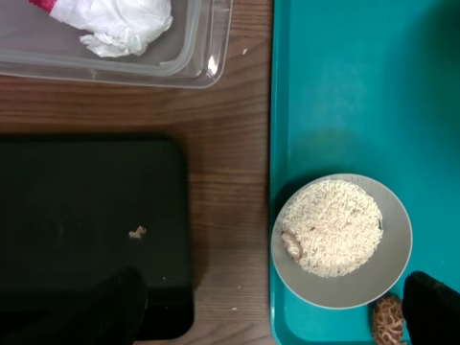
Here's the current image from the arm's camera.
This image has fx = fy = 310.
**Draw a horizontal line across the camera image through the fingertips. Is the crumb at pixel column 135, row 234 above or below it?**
The crumb at pixel column 135, row 234 appears above the fingertips in the camera image.

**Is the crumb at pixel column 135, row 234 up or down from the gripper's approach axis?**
It's down in the gripper's frame.

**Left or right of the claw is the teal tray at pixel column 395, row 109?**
Right, that's it.

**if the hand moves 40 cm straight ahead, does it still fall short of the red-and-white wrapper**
No.

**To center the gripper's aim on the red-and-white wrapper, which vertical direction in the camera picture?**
Head up to aim at the red-and-white wrapper.

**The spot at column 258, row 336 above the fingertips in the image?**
No.

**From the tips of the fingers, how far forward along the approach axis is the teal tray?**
The teal tray: 21.9 cm.

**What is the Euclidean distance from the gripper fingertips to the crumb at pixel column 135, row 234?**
The gap is 24.4 cm.

